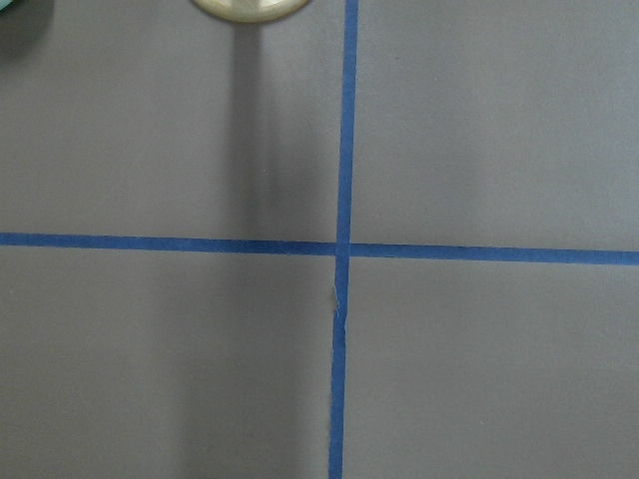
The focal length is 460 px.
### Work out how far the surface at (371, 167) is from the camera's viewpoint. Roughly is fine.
14 in

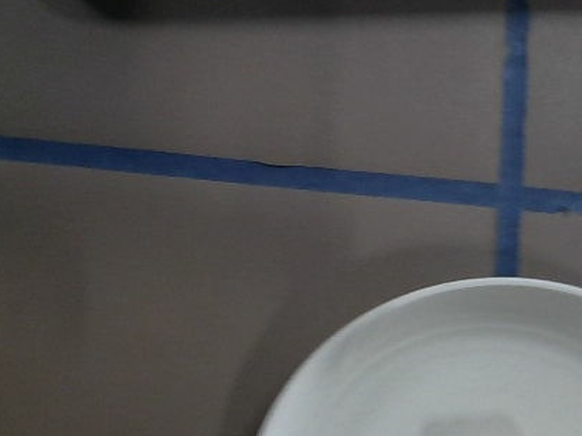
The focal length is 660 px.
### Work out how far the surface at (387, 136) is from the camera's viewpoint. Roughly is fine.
11 in

